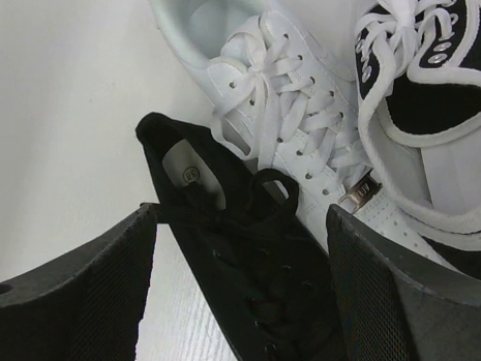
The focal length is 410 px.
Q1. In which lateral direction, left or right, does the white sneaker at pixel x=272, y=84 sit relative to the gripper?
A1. Right.

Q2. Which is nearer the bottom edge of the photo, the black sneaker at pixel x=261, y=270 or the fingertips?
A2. The black sneaker at pixel x=261, y=270.

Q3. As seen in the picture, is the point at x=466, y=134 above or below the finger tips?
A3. Above.

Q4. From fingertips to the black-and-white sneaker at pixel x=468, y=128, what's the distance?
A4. 5.1in.

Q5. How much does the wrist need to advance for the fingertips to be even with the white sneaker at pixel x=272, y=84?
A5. 3.6in.

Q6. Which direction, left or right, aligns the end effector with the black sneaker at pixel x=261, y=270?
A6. Right.

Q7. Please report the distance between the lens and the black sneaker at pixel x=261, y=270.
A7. 9.3in.

